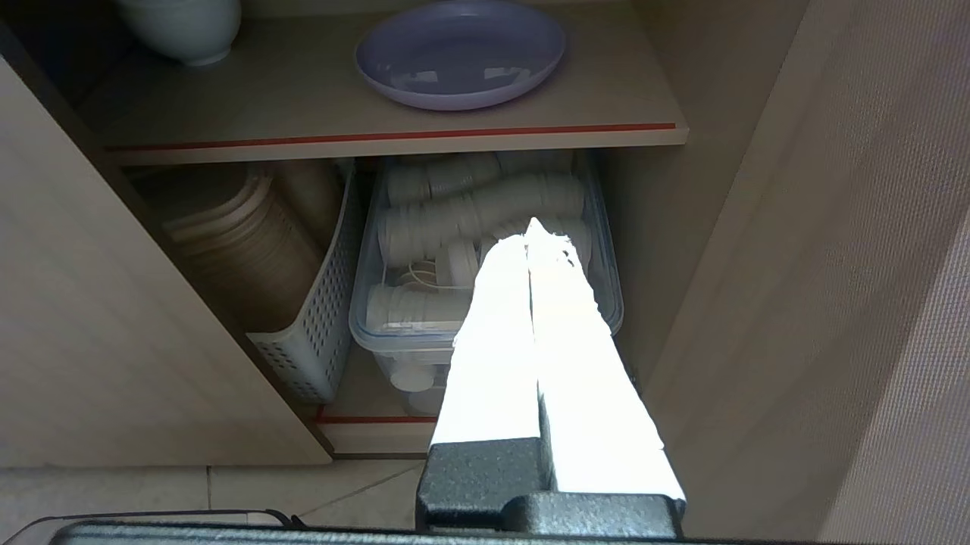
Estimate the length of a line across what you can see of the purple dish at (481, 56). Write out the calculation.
Real size ≈ 19.9 cm
Edge pixels: (355, 56), (562, 56)
Size in pixels = 562 − 355 = 207 px
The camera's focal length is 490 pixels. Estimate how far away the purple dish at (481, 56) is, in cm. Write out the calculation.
Distance from the camera = focal length × real size / size in pixels = 490 × 19.9 / 207 = 47.1 cm
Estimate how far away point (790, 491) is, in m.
0.287
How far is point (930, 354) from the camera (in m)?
0.188
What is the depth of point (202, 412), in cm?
54.7
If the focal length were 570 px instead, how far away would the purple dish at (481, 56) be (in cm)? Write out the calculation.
Distance from the camera = focal length × real size / size in pixels = 570 × 19.9 / 207 = 54.8 cm
